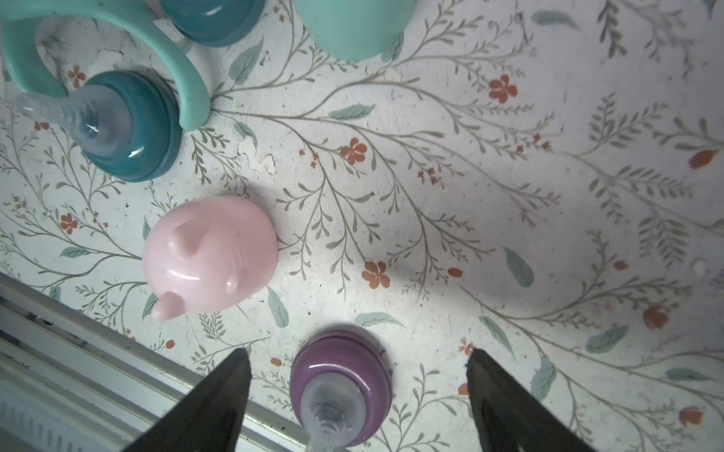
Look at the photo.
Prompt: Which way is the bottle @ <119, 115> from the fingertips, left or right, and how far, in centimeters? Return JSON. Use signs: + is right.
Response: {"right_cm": -15}

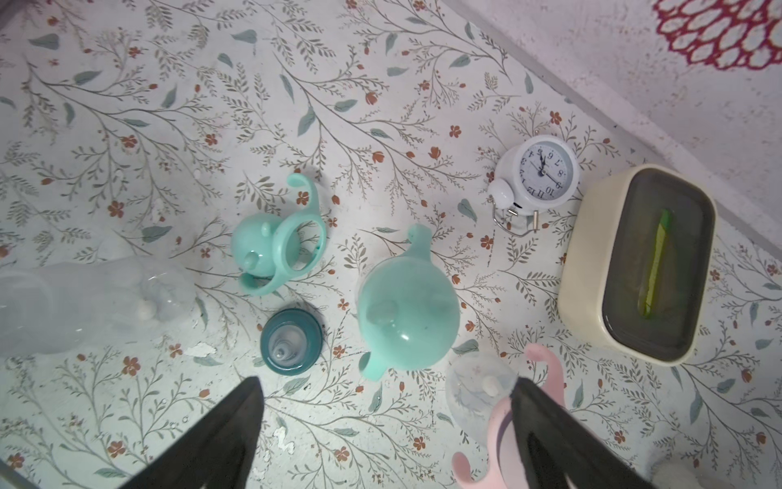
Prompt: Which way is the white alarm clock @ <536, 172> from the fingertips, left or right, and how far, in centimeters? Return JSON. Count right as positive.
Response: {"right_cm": 18}

